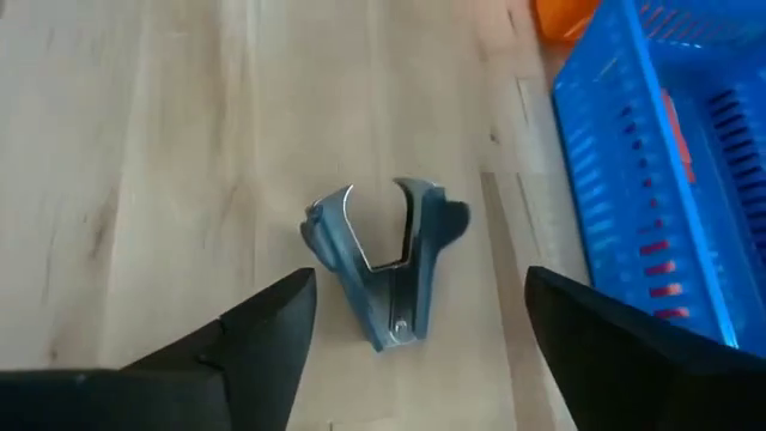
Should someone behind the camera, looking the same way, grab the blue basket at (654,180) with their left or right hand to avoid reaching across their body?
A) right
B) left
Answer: A
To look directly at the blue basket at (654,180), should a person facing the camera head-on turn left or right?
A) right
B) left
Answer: B
